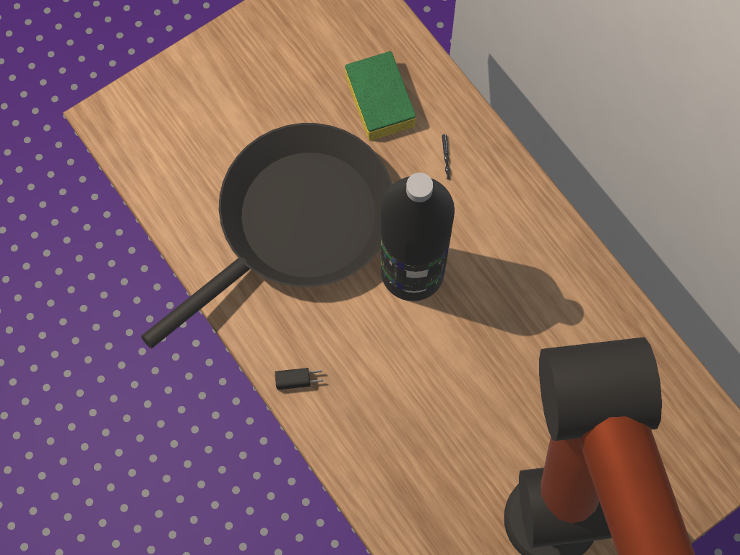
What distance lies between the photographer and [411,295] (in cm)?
162.7

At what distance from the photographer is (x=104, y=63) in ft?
8.990

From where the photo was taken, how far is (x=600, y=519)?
137.1 centimetres

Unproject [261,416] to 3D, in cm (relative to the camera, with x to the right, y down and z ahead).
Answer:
(-22.2, 28.5, 249.0)

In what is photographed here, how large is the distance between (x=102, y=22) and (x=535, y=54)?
3.689 feet

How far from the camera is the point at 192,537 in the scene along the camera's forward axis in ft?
7.927

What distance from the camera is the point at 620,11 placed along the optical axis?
1.771 metres

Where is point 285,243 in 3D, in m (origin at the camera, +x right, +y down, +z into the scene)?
(-0.116, -0.047, 1.676)

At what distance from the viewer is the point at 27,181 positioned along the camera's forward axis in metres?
2.654

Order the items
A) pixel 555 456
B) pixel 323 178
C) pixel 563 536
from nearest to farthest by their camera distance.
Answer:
pixel 555 456 < pixel 563 536 < pixel 323 178

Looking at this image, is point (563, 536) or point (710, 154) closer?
point (563, 536)

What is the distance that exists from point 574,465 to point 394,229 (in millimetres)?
361

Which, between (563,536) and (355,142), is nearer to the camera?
(563,536)

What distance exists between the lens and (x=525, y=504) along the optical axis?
141.6 cm

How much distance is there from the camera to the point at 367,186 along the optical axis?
66.95 inches

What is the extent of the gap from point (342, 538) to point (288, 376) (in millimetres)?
904

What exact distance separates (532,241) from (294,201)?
0.336m

